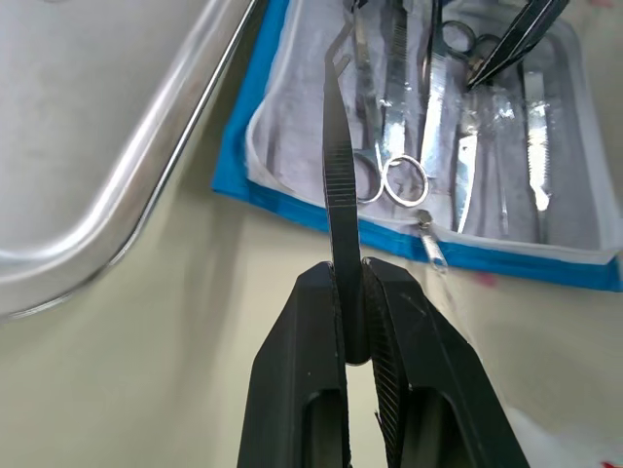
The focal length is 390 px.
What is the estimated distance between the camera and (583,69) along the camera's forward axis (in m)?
0.219

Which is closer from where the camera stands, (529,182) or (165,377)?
(165,377)

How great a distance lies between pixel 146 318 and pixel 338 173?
0.092 meters

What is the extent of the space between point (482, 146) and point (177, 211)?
0.148m

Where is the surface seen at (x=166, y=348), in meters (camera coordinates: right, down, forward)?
(-0.054, 0.043, 0.140)

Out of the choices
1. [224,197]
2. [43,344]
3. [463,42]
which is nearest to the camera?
[43,344]

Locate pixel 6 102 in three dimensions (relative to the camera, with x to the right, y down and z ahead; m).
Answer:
(-0.138, -0.058, 0.170)

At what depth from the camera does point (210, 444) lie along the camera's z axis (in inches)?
5.14

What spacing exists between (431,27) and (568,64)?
8.4 cm

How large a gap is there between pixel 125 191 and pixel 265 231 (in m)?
0.059

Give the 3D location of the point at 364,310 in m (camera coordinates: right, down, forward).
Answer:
(0.012, 0.018, 0.088)

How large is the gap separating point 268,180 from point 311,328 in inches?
3.37

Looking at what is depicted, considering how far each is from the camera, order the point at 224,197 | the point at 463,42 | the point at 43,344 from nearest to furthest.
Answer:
the point at 43,344
the point at 224,197
the point at 463,42

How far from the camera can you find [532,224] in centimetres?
18.2

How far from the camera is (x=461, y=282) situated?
169 mm

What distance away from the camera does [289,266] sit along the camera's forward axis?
0.520ft

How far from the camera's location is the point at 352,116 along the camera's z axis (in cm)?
18.0

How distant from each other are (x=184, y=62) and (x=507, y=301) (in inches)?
7.41

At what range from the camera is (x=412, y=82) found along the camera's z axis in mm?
195

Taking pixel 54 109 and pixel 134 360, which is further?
pixel 54 109

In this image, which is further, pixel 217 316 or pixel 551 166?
pixel 551 166

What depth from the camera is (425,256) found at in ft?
0.537

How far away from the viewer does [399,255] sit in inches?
6.36
